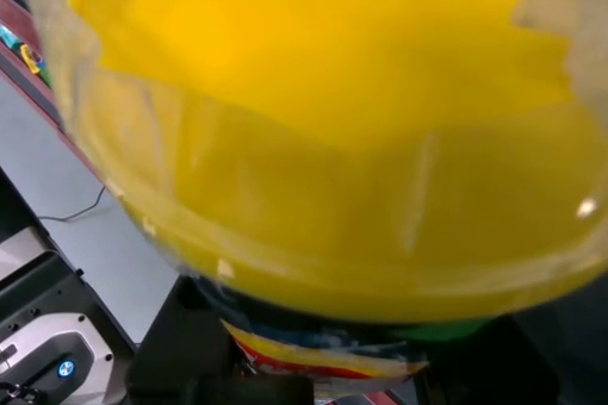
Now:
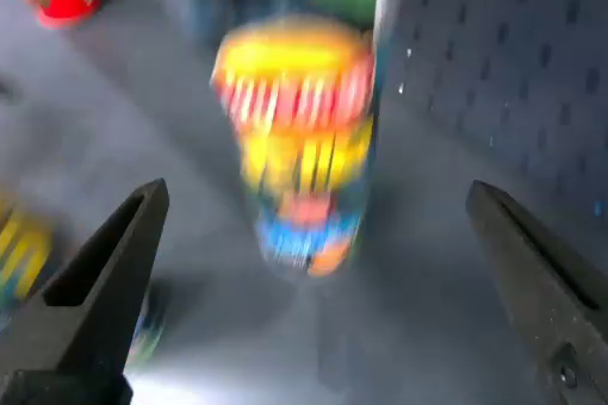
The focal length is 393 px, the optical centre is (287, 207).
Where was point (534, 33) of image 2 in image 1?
out of view
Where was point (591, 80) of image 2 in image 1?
out of view
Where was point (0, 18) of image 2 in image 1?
out of view
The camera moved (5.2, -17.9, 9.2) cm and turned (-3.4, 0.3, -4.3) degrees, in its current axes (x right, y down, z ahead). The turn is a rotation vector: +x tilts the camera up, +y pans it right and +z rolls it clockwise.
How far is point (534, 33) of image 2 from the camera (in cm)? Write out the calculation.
Match in image 1: out of view, so can't triangulate
Depth ≈ 20.2 cm
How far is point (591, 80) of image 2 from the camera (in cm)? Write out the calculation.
Match in image 1: out of view, so can't triangulate
Depth ≈ 19.7 cm
